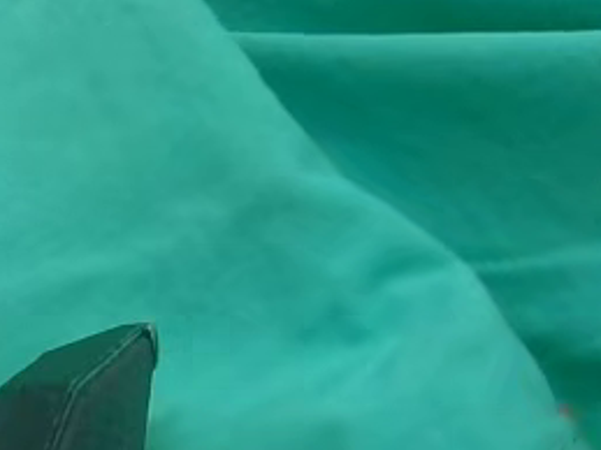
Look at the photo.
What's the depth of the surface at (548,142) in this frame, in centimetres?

11.5 centimetres

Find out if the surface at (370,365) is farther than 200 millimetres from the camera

no

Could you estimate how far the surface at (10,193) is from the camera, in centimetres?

12.1 centimetres

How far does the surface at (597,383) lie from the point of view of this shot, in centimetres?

10.5 centimetres

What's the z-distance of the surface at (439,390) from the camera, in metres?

0.097 metres

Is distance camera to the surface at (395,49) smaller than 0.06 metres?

no

